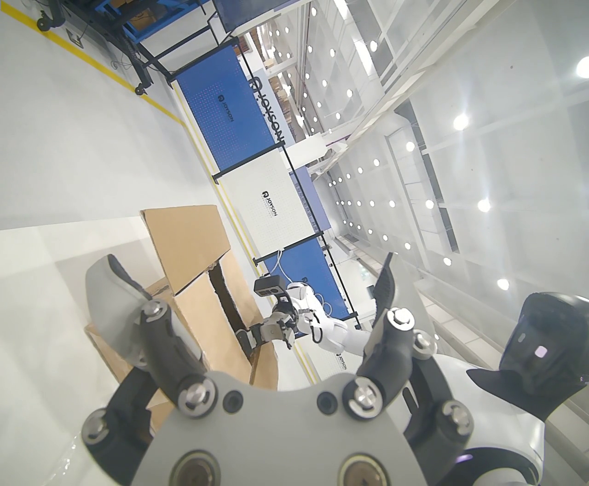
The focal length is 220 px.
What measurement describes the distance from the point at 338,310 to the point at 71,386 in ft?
11.913

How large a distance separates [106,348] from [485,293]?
633.7cm

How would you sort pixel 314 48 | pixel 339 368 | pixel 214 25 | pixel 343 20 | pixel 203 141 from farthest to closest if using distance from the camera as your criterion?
pixel 314 48 → pixel 343 20 → pixel 339 368 → pixel 203 141 → pixel 214 25

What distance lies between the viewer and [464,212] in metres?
4.355

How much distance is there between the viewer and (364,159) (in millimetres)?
6583

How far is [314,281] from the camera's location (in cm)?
348.3

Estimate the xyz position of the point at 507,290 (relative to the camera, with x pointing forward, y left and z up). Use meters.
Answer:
(4.036, -4.428, -0.852)

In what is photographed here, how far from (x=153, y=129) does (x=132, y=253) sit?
222.5 centimetres

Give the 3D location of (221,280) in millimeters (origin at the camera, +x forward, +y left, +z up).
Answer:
(511, 139, -79)

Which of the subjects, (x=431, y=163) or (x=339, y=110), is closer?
(x=431, y=163)

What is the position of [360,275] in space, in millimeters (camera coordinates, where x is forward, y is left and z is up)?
(6412, -2315, -842)

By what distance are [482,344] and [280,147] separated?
5840mm

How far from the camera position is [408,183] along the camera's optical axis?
5.435 m

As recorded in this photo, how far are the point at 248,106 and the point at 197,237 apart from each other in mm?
3251

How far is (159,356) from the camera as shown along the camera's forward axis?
68 millimetres

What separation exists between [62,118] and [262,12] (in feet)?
7.011

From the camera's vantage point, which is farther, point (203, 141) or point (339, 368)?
point (339, 368)

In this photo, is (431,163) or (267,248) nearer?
(267,248)

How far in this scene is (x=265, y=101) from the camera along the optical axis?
10.297 ft

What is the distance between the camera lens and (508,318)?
4.145 metres

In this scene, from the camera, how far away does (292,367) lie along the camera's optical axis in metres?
3.278

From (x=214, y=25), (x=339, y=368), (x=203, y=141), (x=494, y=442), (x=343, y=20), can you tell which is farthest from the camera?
(x=343, y=20)

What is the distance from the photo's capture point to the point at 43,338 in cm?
26.0
